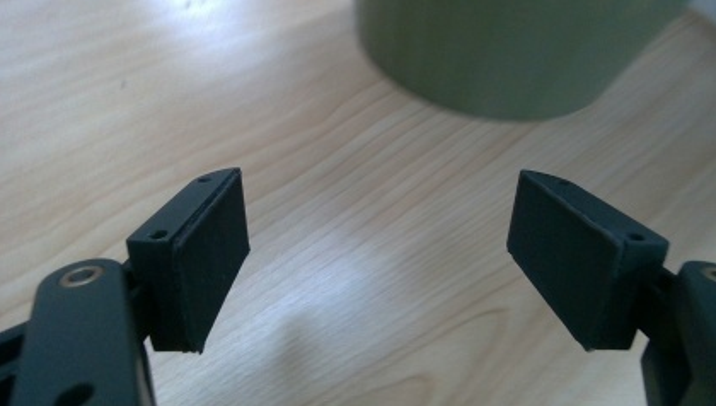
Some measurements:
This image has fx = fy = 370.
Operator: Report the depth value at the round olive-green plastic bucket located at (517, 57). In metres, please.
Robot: 0.160
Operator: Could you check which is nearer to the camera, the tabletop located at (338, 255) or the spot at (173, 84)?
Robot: tabletop located at (338, 255)
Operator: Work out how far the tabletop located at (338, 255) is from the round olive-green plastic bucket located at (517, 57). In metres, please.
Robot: 0.115
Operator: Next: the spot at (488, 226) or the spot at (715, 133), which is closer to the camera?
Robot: spot at (488, 226)
